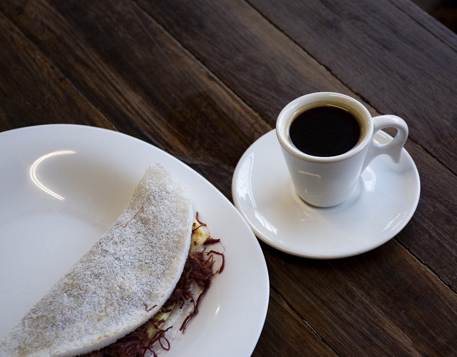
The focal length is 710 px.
lens-to-saucer rim at column 332, row 255 distance (centimeters): 44.9
depth reading for the black coffee at column 325, row 130 (centimeters): 44.4
the coffee cup rim at column 323, row 98 z-depth (centimeters): 45.0
the spot at pixel column 406, row 99 camera depth (centimeters): 52.4
